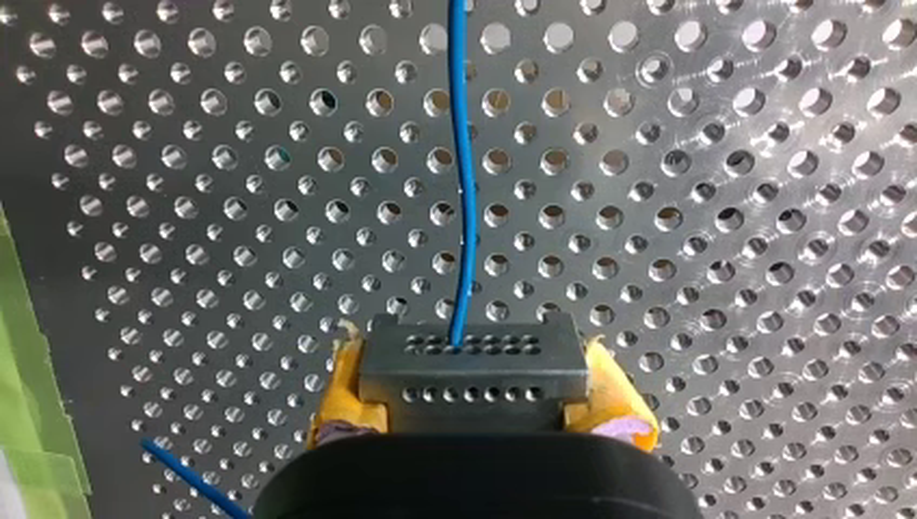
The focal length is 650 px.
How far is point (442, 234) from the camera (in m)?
0.243
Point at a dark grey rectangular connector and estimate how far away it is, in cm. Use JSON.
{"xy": [494, 383], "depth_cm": 12.4}
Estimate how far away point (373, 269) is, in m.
0.254
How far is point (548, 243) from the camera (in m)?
0.239
